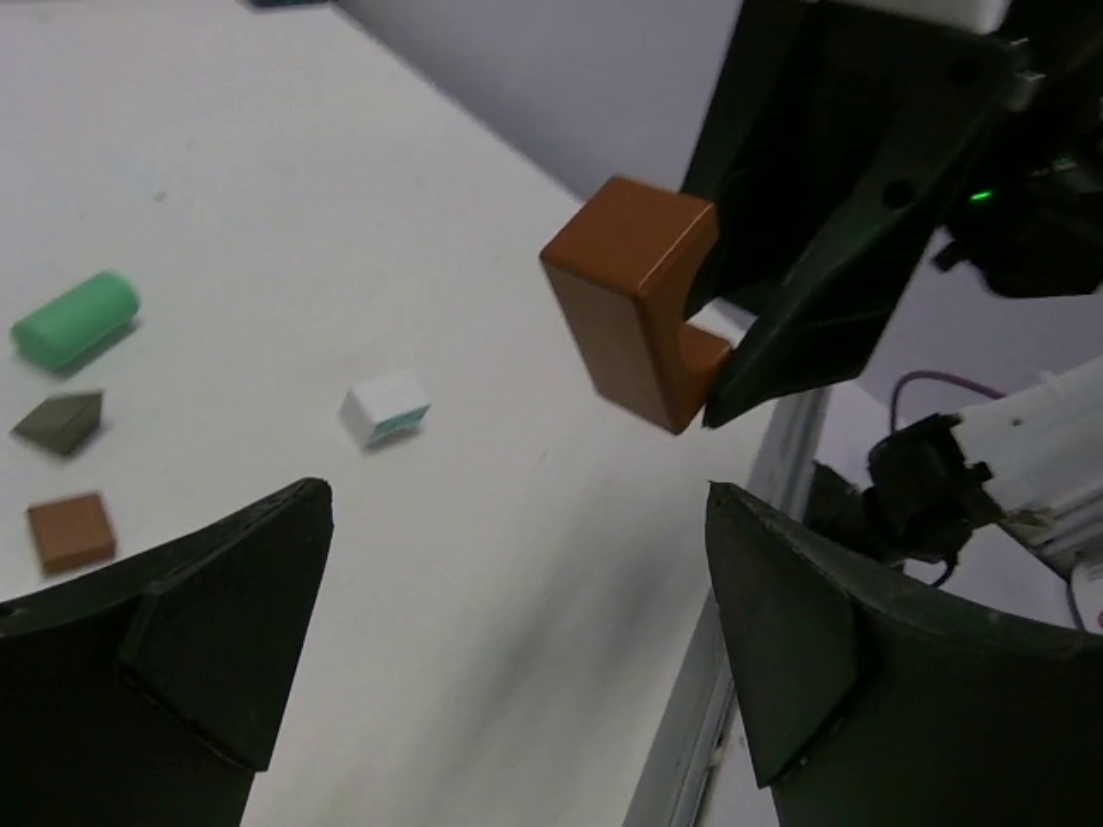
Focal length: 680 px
Prompt: If the photo were rotated 180 degrees, which side of the brown square block at x=71, y=529 would the whitish block at x=385, y=405 be on, left or right?
A. right
B. left
Response: B

Prompt: Swinging the camera to the right, is the brown square block at x=71, y=529 lost from view later or earlier than the middle of the current shot?
A. earlier
B. later
Response: A

Prompt: If something struck the green cylinder at x=52, y=336 on its right as seen in the photo, would the green cylinder at x=52, y=336 move toward the middle or the edge of the frame?
A. the edge
B. the middle
Response: A

Prompt: To reach the brown arch block at x=623, y=266 starting at the whitish block at x=385, y=405, which would be the wrong way to move in the image, left or right?
A. right
B. left
Response: B

Prompt: Setting something down next to the green cylinder at x=52, y=336 but not between the brown arch block at x=623, y=266 and the green cylinder at x=52, y=336, which side of the green cylinder at x=52, y=336 should it go, left or right?
A. left
B. right
Response: A

Prompt: A robot ignoring depth compares the image sizes of the brown arch block at x=623, y=266 and the green cylinder at x=52, y=336. Would it overestimate or underestimate the true size of the brown arch block at x=623, y=266 relative to the green cylinder at x=52, y=336?
A. overestimate
B. underestimate
Response: A

